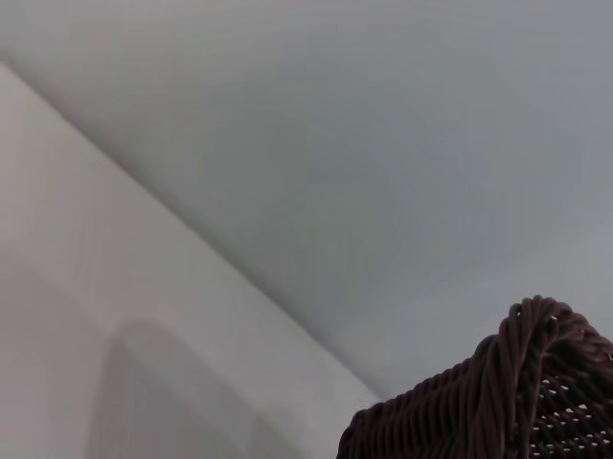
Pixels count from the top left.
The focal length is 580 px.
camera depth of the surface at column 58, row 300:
268 mm.
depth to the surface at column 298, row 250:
435 mm.
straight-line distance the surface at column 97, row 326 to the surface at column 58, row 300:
23 mm.
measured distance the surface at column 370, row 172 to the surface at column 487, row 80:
92 mm.
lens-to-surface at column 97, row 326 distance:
280 mm.
